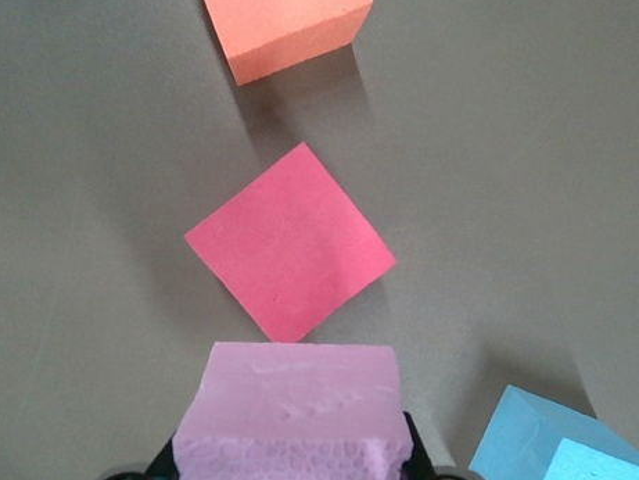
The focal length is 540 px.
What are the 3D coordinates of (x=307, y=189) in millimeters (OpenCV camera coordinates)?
(-5, -19, 209)

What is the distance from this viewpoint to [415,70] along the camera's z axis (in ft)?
0.871

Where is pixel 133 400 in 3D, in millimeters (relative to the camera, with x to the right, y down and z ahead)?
(-95, 82, 273)

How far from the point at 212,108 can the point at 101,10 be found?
0.067 metres

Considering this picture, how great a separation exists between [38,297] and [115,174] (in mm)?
72

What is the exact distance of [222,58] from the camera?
0.850 ft

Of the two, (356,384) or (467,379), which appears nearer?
(356,384)

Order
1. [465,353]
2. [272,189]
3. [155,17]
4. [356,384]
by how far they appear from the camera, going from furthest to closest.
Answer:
[465,353] → [155,17] → [272,189] → [356,384]

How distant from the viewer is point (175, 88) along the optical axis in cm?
25.9

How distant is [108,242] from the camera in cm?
26.4

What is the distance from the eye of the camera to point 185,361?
273 millimetres

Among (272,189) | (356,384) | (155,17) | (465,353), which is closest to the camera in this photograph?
(356,384)

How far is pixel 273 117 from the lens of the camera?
26.3 cm

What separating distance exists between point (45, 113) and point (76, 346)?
0.114 metres

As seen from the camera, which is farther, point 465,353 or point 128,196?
point 465,353

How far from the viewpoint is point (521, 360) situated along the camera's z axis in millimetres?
285

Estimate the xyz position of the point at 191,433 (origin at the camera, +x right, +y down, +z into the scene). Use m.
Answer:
(-0.029, 0.044, 0.120)

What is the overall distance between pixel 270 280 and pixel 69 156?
0.124 m

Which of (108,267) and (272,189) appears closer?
(272,189)

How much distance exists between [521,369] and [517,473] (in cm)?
5.7

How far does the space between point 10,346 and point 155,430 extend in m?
0.083

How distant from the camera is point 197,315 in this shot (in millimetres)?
271

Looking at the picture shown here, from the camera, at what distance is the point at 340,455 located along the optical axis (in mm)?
120
